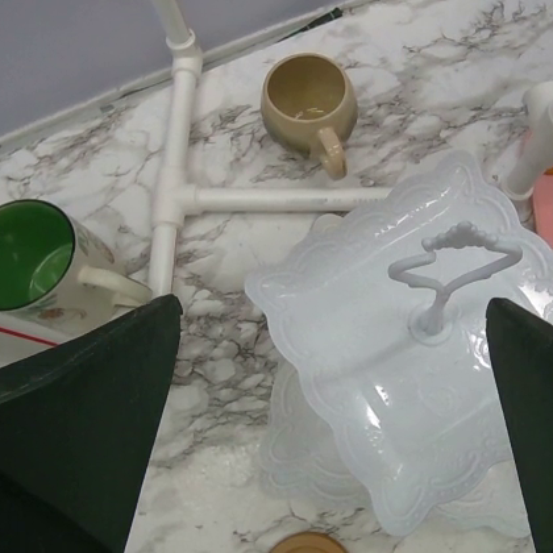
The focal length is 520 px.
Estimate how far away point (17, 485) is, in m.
0.078
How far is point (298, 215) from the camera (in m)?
0.568
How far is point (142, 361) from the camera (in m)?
0.122
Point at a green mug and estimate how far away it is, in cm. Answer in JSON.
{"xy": [30, 263], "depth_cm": 50.1}
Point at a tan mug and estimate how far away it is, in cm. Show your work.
Position in the image: (308, 102)
Endpoints: (300, 153), (318, 56)
Size in the image = sqrt((318 - 300)^2 + (153 - 56)^2) = 99 px
Real size ≈ 10.2 cm
Depth = focal length * real size / size in the image = 520 * 10.2 / 99 = 53.6 cm
